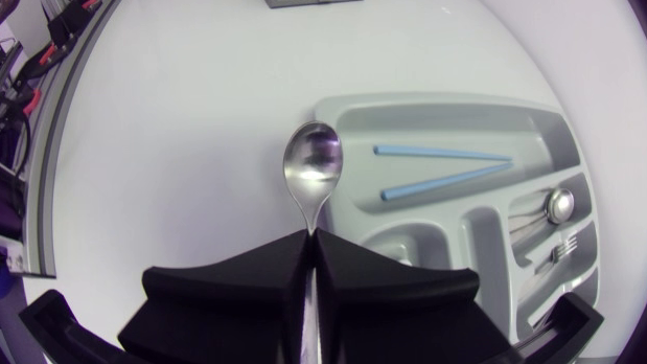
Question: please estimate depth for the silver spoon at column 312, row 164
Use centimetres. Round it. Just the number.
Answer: 11

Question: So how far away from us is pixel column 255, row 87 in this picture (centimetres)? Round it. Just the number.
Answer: 19

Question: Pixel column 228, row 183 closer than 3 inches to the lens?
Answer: no

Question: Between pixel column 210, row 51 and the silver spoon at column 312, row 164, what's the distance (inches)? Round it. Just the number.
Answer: 8

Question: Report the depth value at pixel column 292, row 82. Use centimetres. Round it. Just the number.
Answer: 20

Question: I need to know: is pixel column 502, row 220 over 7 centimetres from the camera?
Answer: yes

